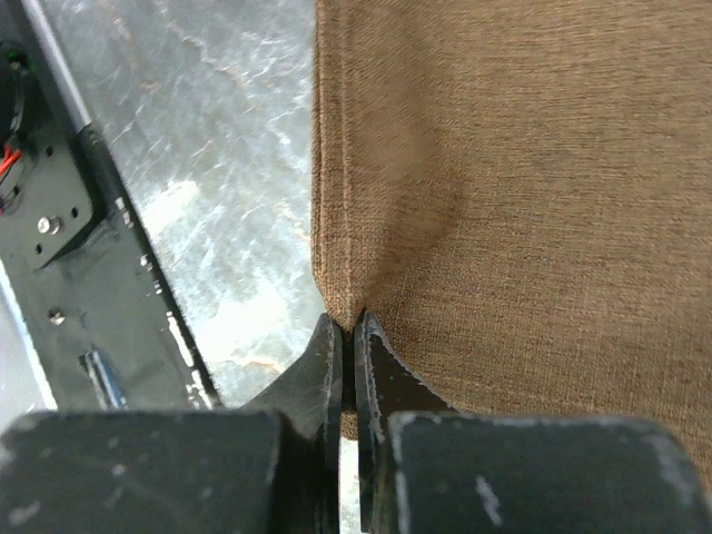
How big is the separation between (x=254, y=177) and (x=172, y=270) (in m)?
0.069

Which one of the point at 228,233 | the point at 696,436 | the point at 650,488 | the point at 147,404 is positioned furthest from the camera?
the point at 147,404

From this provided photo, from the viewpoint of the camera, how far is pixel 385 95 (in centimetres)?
16.0

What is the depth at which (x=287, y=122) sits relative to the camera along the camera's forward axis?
8.18 inches

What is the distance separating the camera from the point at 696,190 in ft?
0.444

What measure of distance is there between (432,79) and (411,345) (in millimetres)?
90

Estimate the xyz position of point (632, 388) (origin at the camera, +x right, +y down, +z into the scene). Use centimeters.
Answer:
(8.5, 3.8, 14.7)

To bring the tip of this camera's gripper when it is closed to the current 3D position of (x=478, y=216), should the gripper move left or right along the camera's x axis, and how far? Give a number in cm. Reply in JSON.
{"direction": "right", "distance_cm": 4.2}

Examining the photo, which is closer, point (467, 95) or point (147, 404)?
point (467, 95)

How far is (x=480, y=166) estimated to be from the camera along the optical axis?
15.8 cm

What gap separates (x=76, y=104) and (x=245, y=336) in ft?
0.561

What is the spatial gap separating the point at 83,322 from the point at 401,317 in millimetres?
205

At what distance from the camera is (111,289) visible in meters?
0.265

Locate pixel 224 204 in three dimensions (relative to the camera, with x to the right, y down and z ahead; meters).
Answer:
(-0.062, -0.030, 0.227)

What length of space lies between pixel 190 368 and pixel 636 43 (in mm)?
228

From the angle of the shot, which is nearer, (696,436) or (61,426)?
(61,426)

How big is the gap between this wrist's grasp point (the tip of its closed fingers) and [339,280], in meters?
0.019

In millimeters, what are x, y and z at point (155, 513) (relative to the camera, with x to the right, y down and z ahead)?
(-13, 16, 30)

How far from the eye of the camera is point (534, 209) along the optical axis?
0.501 feet

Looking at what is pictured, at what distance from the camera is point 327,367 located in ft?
0.325

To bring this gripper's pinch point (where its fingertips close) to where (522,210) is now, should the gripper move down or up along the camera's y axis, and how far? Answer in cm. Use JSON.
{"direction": "up", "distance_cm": 3.5}

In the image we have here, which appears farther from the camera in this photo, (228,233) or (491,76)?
(228,233)

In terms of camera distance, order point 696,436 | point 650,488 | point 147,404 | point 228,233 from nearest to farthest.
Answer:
point 650,488
point 696,436
point 228,233
point 147,404

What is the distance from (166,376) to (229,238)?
0.278ft

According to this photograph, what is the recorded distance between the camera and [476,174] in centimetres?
15.9

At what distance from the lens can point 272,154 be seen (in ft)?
0.697

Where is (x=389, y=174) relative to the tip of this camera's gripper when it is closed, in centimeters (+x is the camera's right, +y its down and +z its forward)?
(1.2, -4.8, 0.9)
